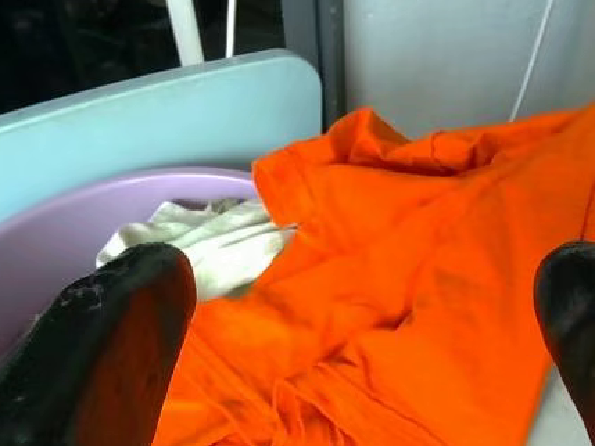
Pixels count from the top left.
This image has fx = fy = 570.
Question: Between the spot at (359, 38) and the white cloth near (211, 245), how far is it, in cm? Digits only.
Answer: 58.3

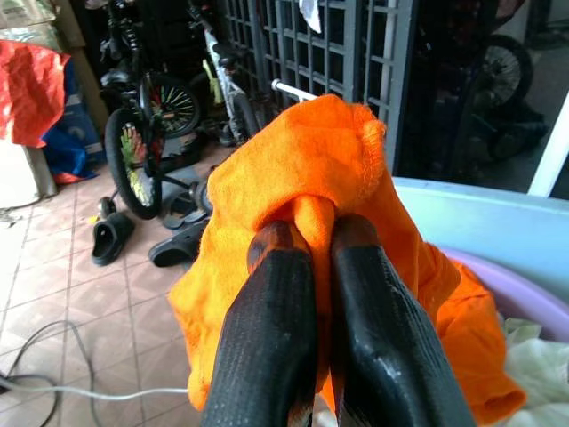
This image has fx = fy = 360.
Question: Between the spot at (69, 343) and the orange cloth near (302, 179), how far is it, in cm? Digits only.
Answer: 121.3

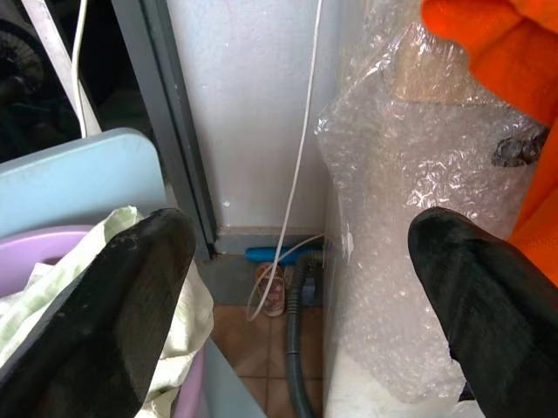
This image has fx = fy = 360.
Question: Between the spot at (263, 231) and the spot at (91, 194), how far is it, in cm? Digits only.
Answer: 62.5

